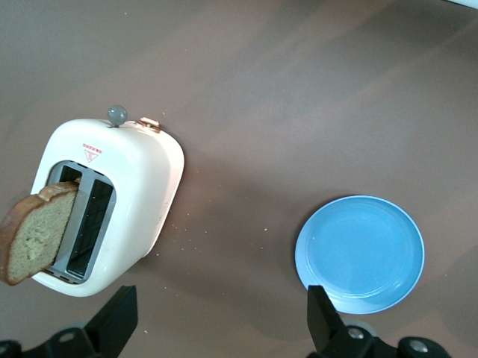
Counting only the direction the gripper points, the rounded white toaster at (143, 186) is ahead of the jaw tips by 18.7 cm.
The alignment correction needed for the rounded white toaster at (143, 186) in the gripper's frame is 10.9 cm to the left and 4.1 cm up.
